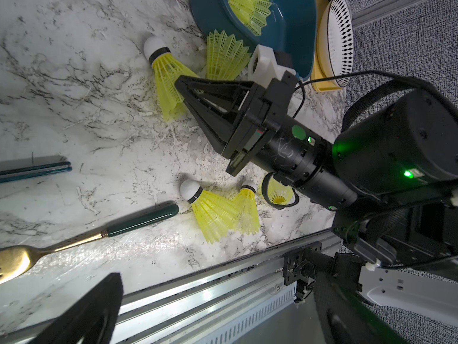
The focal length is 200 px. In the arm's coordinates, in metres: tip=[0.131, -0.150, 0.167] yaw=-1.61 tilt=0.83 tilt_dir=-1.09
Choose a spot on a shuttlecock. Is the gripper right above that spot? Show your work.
Shuttlecock: pixel (167, 78)
Where the gripper would land: (112, 211)
Error right in the image ~ 0.047 m
Error up in the image ~ 0.127 m
Image right, in the arm's axes = (cos(yaw), sin(yaw)) = (cos(-1.61), sin(-1.61)) = (-0.039, -0.999)
Image up, in the arm's axes = (-sin(yaw), cos(yaw)) = (0.999, -0.039)
Move = error right * image right + error up * image up = 0.047 * (-0.039, -0.999) + 0.127 * (0.999, -0.039) = (0.125, -0.052) m
New position = tip + move = (0.131, -0.150) + (0.125, -0.052) = (0.256, -0.202) m
Length of the move = sqrt(0.125**2 + (-0.052)**2) = 0.135 m
Lined up (within 0.02 m)? 0.135 >= 0.02, so no
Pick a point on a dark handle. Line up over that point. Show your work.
Dark handle: pixel (48, 250)
Where the gripper would land: (112, 211)
Error right in the image ~ -0.054 m
Error up in the image ~ -0.021 m
Image right, in the arm's axes = (cos(yaw), sin(yaw)) = (cos(-1.61), sin(-1.61)) = (-0.039, -0.999)
Image up, in the arm's axes = (-sin(yaw), cos(yaw)) = (0.999, -0.039)
Move = error right * image right + error up * image up = -0.054 * (-0.039, -0.999) + (-0.021) * (0.999, -0.039) = (-0.019, 0.055) m
New position = tip + move = (0.131, -0.150) + (-0.019, 0.055) = (0.112, -0.095) m
Length of the move = sqrt((-0.019)**2 + 0.055**2) = 0.058 m
Lined up before the move (within 0.02 m)? 0.058 >= 0.02, so no
